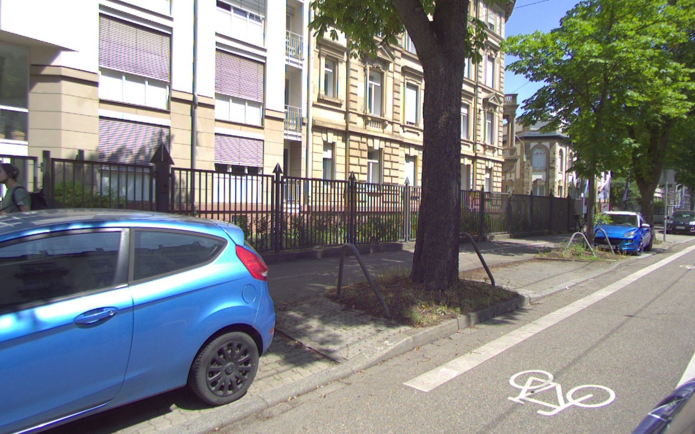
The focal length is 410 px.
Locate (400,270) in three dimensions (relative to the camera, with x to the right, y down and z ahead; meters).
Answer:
(0.98, 0.97, 7.89)

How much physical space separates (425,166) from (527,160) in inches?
1469

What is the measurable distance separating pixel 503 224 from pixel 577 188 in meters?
31.5

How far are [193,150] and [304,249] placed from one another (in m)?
6.20

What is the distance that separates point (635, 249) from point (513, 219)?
16.5ft

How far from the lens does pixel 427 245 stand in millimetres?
6589

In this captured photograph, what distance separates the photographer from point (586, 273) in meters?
10.0

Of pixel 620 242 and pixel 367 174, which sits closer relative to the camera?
pixel 620 242

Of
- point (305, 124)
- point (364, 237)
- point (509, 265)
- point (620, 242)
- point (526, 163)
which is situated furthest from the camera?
point (526, 163)

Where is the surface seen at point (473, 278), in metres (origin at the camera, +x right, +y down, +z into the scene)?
(2.30, 1.09, 7.75)

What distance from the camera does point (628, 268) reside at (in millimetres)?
11131

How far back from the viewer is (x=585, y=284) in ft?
29.0

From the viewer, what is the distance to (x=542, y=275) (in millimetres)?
9390

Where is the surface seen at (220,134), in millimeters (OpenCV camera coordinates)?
(-4641, -2877, 14832)

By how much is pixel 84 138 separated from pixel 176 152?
9.01 ft

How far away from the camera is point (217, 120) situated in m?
14.7

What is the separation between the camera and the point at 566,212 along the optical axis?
2417 cm

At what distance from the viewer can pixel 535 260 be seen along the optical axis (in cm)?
1229

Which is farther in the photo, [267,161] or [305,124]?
[305,124]

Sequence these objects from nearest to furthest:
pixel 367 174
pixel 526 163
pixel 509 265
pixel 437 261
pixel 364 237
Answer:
pixel 437 261, pixel 509 265, pixel 364 237, pixel 367 174, pixel 526 163

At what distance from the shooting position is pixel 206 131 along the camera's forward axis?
47.3ft

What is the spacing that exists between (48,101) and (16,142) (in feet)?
4.50

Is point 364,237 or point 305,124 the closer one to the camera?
point 364,237
